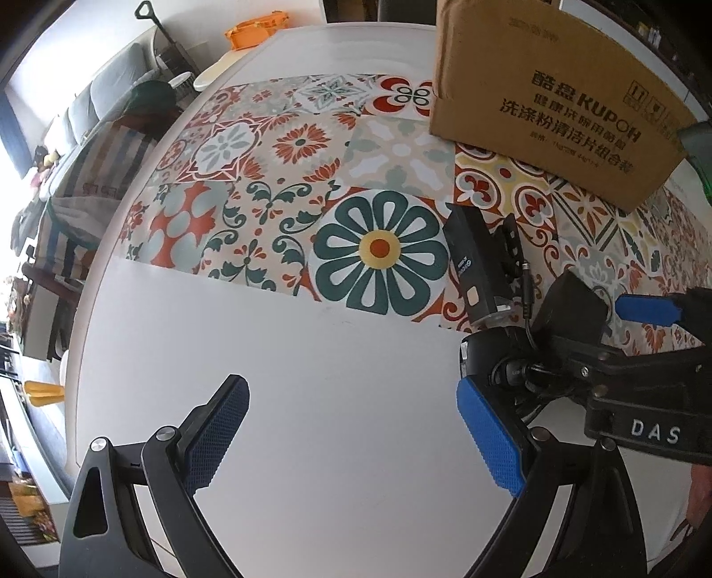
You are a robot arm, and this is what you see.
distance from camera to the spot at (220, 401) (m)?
Around 0.086 m.
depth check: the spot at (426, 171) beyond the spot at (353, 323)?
Yes.
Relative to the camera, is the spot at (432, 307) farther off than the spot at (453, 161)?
No.
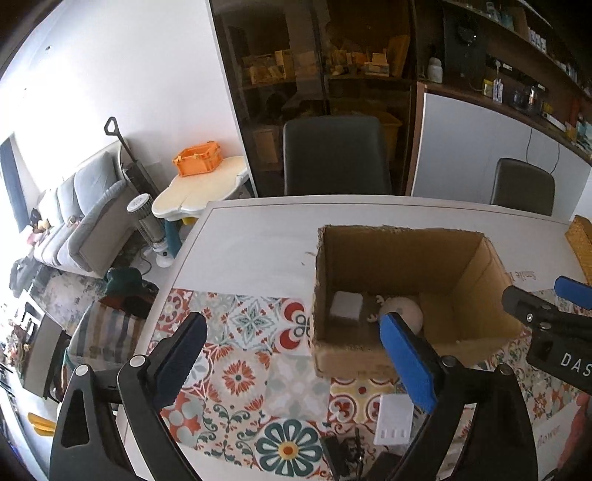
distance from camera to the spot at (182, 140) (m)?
Around 1.373 m.
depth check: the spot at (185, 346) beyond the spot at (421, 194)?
No.
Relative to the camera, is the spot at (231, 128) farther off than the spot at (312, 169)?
Yes.
